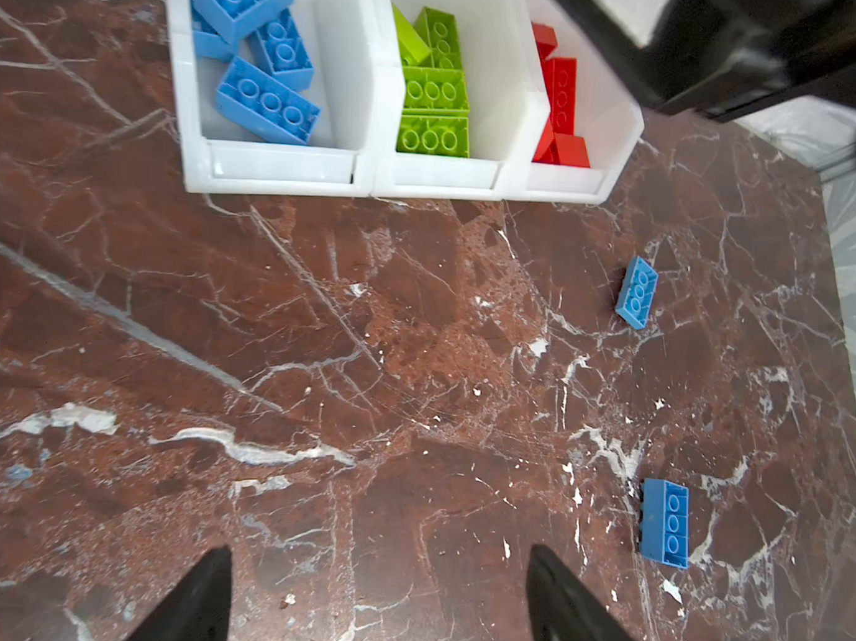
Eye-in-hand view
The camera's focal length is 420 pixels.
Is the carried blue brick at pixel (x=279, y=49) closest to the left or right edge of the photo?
Left.
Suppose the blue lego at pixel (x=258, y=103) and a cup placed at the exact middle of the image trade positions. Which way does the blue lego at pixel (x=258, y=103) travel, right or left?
Right.
